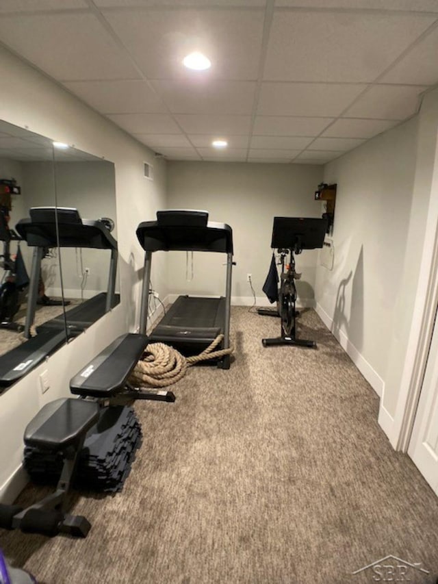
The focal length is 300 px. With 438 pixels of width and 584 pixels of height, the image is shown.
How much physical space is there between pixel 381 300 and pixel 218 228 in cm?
161

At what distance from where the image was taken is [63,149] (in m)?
2.04

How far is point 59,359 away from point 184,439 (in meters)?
1.03

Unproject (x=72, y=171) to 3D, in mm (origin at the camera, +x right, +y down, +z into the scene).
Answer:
(-1094, -902, 2213)

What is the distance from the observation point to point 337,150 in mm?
3514

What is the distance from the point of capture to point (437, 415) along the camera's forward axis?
1711mm

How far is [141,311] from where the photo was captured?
10.1 ft

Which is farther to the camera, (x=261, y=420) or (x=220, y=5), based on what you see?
(x=261, y=420)

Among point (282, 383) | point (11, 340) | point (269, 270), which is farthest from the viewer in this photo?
point (269, 270)

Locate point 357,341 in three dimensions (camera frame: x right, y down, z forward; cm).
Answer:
(146, 52, 312)

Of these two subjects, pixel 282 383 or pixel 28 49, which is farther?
pixel 282 383

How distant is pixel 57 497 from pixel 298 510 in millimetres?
1226

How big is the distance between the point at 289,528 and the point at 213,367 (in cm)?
169

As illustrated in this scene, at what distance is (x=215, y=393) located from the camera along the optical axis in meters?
2.62

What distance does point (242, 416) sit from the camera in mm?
2316

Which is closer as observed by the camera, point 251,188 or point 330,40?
point 330,40

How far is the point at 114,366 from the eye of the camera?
1.98m

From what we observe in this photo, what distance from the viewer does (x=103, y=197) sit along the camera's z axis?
2676mm

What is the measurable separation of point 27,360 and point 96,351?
89cm

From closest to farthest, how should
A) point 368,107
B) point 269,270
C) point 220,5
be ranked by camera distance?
point 220,5 < point 368,107 < point 269,270

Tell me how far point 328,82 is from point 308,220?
169cm

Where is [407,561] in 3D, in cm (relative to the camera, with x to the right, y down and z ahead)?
(87, 124, 136)

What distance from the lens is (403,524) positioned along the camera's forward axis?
4.98ft
